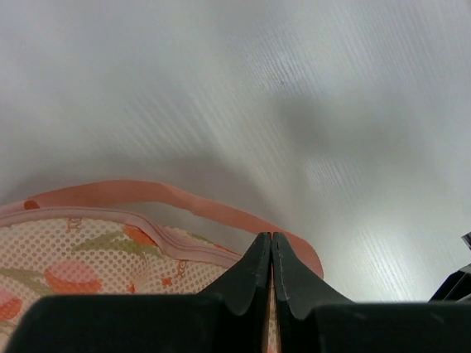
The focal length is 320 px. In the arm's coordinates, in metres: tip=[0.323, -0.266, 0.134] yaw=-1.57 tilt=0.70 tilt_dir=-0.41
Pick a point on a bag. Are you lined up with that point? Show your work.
Bag: at (67, 244)
Going straight down, the gripper lands at: (226, 190)
Error right in the picture ~ -0.102 m
Error up in the picture ~ -0.014 m
Picture right, in the arm's axes = (cos(yaw), sin(yaw)) = (cos(-1.57), sin(-1.57)) = (0.001, -1.000)
Picture up, in the arm's axes = (-sin(yaw), cos(yaw)) = (1.000, 0.001)
Move = error right * picture right + error up * picture up = -0.102 * (0.001, -1.000) + (-0.014) * (1.000, 0.001) = (-0.014, 0.102) m
Target = tip + move = (0.323, -0.266) + (-0.014, 0.102) = (0.309, -0.164) m
Distance to move = sqrt((-0.014)**2 + 0.102**2) = 0.103 m
Lined up (within 0.02 m)? 0.103 >= 0.02, so no
